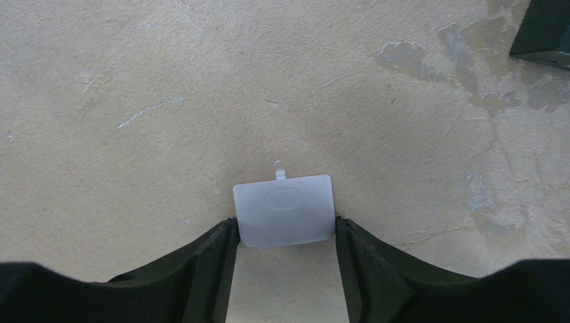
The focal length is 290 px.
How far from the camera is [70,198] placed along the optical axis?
14.9 cm

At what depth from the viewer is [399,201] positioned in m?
0.150

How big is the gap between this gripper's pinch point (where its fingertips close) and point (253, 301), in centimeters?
5.8

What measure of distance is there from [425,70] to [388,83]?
1.7 cm

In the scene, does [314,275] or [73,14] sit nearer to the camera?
[73,14]

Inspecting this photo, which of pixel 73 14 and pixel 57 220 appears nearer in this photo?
pixel 73 14

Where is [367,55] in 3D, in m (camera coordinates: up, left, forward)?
(0.049, -0.034, 0.130)

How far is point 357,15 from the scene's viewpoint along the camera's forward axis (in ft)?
0.413

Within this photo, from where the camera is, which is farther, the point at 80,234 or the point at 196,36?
the point at 80,234

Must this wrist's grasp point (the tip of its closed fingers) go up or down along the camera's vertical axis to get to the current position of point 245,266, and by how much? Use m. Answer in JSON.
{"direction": "down", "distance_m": 0.029}

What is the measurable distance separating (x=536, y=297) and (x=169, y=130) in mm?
141

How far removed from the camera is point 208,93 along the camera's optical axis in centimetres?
13.5

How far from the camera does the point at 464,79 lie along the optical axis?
0.436ft

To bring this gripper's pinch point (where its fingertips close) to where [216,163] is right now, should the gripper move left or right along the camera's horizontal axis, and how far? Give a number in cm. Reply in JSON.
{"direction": "left", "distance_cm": 3.5}

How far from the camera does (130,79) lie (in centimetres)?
13.3

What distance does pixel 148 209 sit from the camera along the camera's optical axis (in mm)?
151

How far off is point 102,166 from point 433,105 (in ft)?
0.537

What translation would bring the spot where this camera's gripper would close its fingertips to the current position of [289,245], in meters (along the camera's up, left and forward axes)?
(-0.017, -0.001, 0.009)

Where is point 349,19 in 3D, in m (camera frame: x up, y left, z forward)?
(0.063, -0.026, 0.126)

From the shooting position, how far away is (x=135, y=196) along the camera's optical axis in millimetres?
149

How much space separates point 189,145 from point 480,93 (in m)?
0.140

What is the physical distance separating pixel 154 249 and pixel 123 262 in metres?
0.020

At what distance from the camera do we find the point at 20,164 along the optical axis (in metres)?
0.144

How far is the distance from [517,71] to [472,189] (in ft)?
0.192

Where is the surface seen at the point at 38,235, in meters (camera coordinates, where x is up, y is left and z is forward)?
(-0.037, 0.136, 0.155)
